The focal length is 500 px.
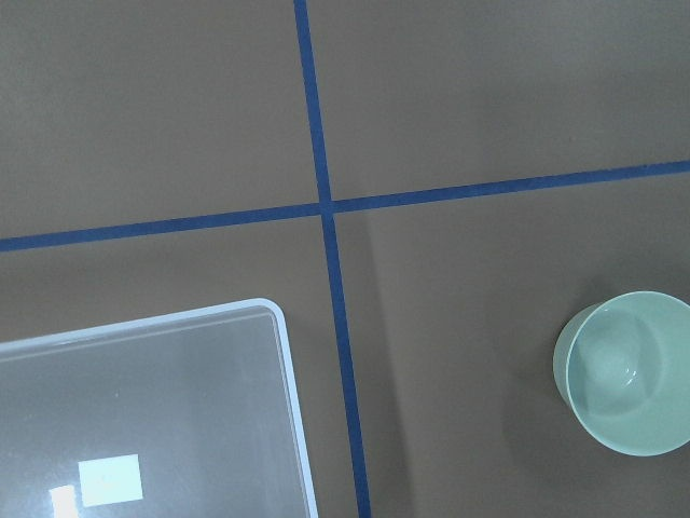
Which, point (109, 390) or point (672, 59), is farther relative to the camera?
point (672, 59)

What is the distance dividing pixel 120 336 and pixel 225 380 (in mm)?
82

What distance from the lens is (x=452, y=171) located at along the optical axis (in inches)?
14.87

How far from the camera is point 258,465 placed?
36.9cm

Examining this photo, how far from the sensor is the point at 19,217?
0.357 metres

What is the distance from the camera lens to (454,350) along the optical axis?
38.0cm

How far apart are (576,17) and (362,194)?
21.3 centimetres

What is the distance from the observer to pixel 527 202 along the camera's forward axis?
38.2 centimetres

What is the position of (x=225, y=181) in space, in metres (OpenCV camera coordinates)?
(-0.087, -0.058, 0.366)

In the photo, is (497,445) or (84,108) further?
(497,445)

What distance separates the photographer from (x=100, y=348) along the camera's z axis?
1.184 ft

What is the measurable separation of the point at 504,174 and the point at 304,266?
0.166 metres

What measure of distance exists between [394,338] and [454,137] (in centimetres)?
15.8

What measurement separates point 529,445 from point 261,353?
0.217m

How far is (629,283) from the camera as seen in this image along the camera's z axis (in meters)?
0.389

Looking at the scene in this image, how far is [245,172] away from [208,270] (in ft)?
0.251

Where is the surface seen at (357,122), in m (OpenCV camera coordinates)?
(0.009, -0.103, 0.372)

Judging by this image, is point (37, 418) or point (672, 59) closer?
point (37, 418)

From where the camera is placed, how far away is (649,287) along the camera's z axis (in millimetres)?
390

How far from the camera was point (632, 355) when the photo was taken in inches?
15.22

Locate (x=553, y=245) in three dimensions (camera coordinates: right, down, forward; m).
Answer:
(0.159, -0.013, 0.384)
